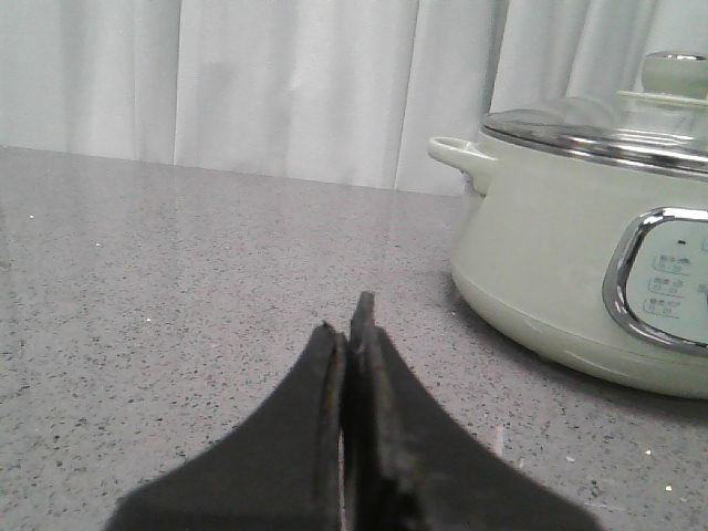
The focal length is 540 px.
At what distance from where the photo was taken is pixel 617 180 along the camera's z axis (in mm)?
282

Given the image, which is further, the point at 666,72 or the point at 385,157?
the point at 385,157

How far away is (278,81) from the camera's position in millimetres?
749

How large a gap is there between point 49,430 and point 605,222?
0.940ft

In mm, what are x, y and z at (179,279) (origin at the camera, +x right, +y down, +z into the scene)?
(-132, 29, 410)

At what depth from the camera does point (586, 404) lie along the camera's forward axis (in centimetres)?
30.0

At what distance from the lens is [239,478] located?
61 mm

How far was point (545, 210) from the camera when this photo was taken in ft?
1.018

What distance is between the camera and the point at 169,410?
261mm

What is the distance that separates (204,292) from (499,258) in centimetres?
20.8

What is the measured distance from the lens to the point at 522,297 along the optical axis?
12.84 inches

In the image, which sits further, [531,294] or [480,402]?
[531,294]

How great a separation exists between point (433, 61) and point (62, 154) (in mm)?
539

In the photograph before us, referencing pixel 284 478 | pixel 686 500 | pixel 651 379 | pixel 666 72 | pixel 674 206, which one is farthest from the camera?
pixel 666 72

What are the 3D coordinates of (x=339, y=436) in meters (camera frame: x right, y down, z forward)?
(-0.003, 0.032, 0.090)

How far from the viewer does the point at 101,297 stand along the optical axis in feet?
1.213

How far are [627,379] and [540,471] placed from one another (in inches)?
3.80

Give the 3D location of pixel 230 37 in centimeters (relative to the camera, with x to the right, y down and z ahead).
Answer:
(-16.5, -27.0, 72.2)

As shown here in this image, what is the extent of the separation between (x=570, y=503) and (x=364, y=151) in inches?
29.10

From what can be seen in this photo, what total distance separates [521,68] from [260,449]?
743mm

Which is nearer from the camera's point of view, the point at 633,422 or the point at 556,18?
the point at 633,422

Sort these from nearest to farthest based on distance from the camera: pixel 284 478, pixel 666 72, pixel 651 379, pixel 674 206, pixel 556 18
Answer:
pixel 284 478 → pixel 674 206 → pixel 651 379 → pixel 666 72 → pixel 556 18

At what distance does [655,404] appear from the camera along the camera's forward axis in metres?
0.307
